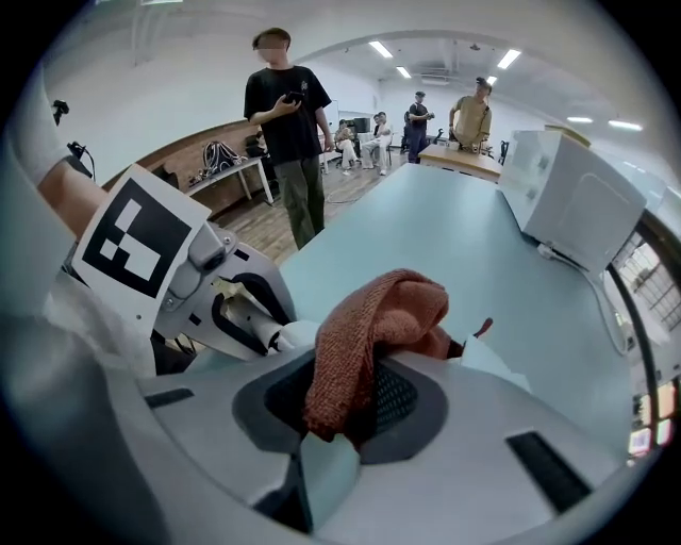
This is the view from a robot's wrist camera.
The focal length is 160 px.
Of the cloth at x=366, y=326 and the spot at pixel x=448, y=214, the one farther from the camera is the spot at pixel x=448, y=214.
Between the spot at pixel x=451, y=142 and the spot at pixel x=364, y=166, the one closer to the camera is the spot at pixel x=451, y=142.
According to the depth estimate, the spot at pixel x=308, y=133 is 89.2 centimetres from the camera.
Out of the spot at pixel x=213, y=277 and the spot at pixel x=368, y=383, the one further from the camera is the spot at pixel x=213, y=277.
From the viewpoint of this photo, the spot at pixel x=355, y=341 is 7.9 centimetres away.
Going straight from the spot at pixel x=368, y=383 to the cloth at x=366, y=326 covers 3.7 centimetres.
